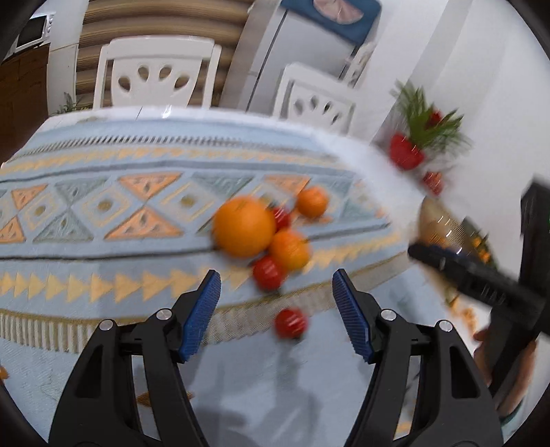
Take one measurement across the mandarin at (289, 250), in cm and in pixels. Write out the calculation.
Actual size ≈ 4.4 cm
Endpoints: (274, 235), (305, 266)
Apparent size = sqrt((305 - 274)^2 + (266 - 235)^2) = 44 px
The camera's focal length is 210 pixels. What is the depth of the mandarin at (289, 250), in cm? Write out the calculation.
Distance from the camera = focal length * actual size / apparent size = 210 * 4.4 / 44 = 21.0 cm
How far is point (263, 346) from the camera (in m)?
0.159
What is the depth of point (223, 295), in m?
0.178
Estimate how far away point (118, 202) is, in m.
0.191
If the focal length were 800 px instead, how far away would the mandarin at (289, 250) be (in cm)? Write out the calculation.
Distance from the camera = focal length * actual size / apparent size = 800 * 4.4 / 44 = 80.0 cm
